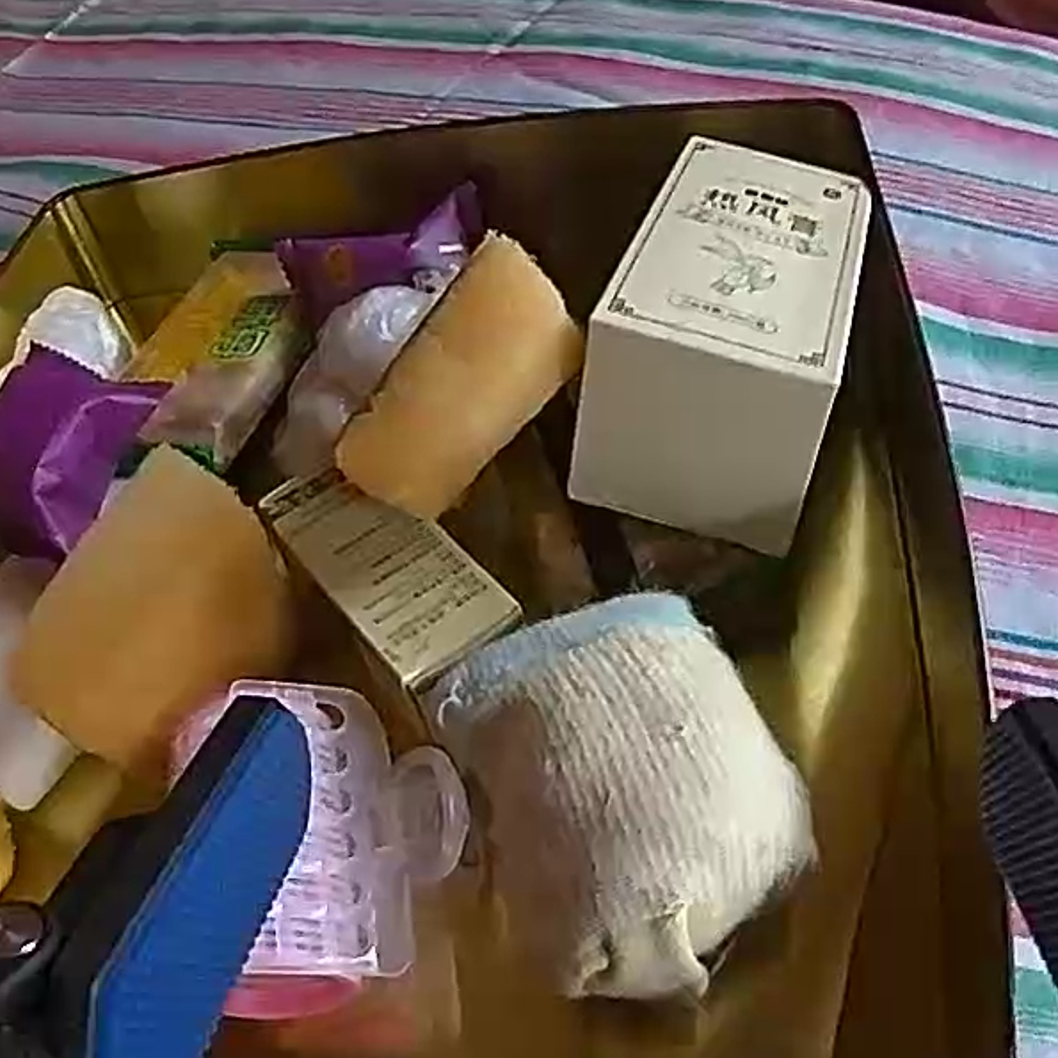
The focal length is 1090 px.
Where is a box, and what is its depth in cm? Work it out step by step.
Location: (721, 319)
Opposite edges: (597, 306), (842, 374)
Span in the image = √((842 - 597)² + (374 - 306)²) = 254 px
Real span ≈ 5.0 cm
Distance from the camera = focal length · real span / span in the image = 1090 · 5.0 / 254 = 21.5 cm
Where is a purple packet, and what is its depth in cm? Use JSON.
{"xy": [29, 472], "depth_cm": 24.6}
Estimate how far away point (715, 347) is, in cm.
21.2
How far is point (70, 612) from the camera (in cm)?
20.1
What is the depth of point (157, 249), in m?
0.36
